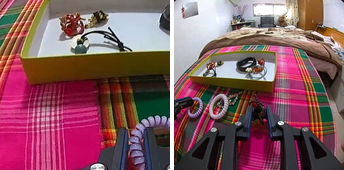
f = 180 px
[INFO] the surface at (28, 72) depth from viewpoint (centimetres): 16.7
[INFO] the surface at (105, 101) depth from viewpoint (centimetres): 16.1
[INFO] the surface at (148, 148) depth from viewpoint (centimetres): 8.9
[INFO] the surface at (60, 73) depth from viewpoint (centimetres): 16.9
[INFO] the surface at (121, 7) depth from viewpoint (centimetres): 26.3
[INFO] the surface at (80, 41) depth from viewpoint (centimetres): 20.1
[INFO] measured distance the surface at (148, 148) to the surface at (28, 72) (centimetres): 12.4
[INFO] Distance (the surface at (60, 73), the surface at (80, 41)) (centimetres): 5.2
